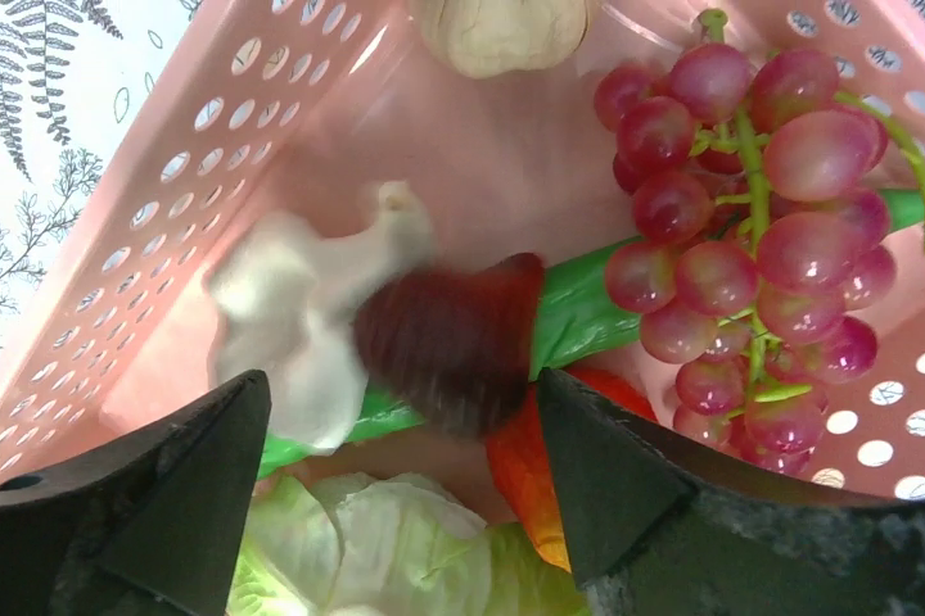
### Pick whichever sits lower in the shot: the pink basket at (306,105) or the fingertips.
In the shot, the fingertips appear lower than the pink basket at (306,105).

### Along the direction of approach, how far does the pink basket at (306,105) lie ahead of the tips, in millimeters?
Roughly 78 mm ahead of the tips.

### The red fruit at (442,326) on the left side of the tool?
nope

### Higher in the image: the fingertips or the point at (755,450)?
In the image, the fingertips appear higher than the point at (755,450).

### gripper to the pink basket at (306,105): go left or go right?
Left, as far as I can tell.

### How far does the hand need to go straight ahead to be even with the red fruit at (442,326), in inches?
Something like 0.4 in.

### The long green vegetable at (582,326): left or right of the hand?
It's right for the long green vegetable at (582,326).

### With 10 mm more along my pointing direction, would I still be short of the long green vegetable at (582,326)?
yep

